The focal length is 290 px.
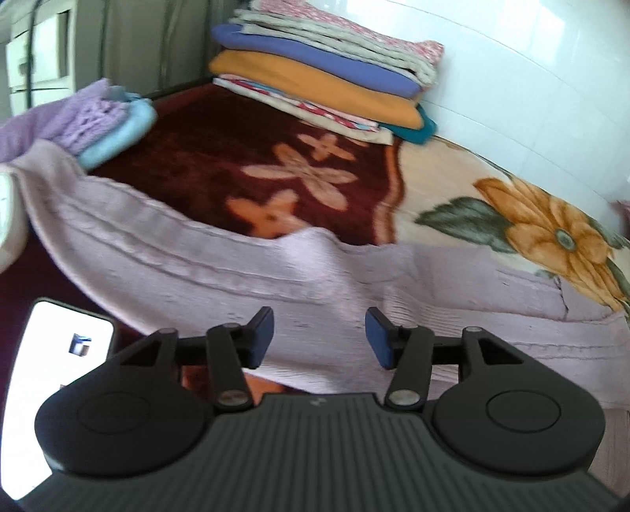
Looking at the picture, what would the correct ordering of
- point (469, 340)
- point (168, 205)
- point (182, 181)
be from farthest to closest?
point (182, 181)
point (168, 205)
point (469, 340)

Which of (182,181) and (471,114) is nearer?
(182,181)

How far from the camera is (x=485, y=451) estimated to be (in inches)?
1.51

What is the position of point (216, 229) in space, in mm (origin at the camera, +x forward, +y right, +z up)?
(263, -96, 13)

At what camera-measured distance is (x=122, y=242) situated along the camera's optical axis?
194 mm

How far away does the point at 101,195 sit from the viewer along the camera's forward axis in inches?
8.36

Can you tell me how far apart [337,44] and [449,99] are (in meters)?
0.377

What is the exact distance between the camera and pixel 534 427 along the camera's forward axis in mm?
39

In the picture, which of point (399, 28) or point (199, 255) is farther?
point (399, 28)

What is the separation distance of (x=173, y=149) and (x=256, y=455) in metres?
0.367

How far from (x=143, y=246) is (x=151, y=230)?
0.065 ft

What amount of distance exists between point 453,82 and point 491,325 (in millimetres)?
674

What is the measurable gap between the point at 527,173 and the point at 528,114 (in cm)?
18.8

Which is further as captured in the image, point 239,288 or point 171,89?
point 171,89

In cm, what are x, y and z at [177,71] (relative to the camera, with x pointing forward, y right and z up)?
(49.3, -30.2, 36.4)

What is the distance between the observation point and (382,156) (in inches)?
20.49

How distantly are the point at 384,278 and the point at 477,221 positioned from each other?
293mm

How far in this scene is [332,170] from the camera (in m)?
0.446

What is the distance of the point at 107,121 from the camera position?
0.259 metres

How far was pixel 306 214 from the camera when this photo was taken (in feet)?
1.077

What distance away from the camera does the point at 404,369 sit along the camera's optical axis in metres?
0.072

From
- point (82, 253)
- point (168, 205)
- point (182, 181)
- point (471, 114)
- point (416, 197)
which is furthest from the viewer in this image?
point (471, 114)

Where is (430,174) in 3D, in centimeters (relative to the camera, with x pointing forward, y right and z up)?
(51.6, 21.0, 12.8)
